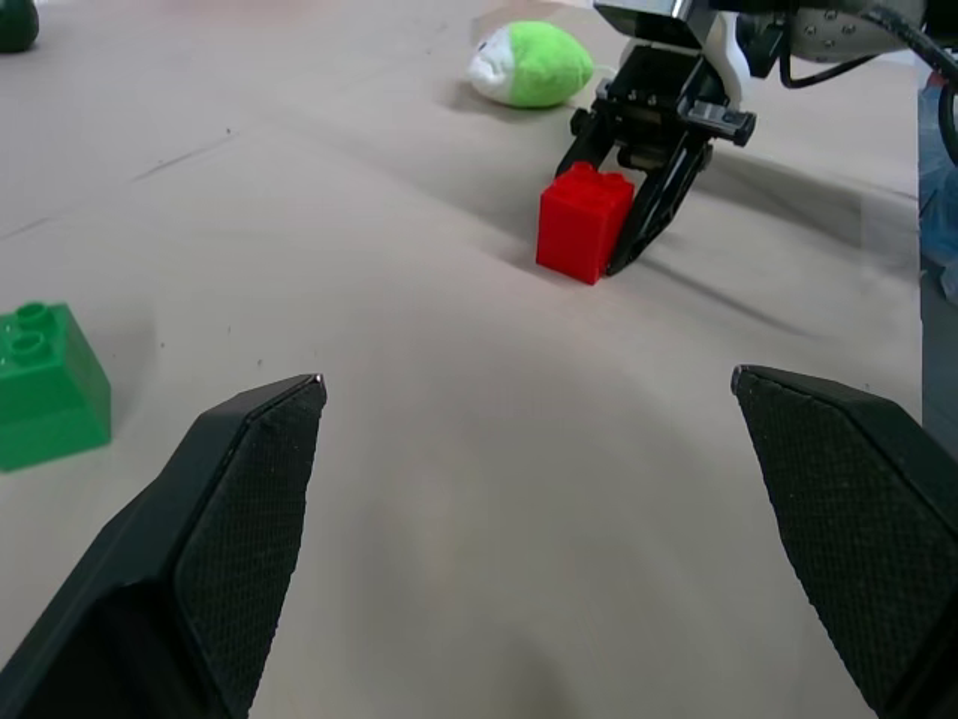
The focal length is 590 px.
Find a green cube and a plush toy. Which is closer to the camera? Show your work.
Green cube: at (54, 385), depth ≈ 17.3 cm
Plush toy: at (530, 63), depth ≈ 37.4 cm
Comparison: 17.3 < 37.4
Answer: green cube
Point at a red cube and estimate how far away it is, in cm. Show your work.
Location: (584, 208)
Opposite edges: (558, 271), (598, 171)
Span in pixels = sqrt((598 - 558)^2 + (271 - 171)^2) = 108 px
Actual span ≈ 4.7 cm
Distance from the camera = focal length * actual span / span in pixels = 590 * 4.7 / 108 = 25.7 cm
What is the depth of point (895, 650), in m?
0.064
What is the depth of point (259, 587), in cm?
7.2
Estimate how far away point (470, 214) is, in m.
0.303
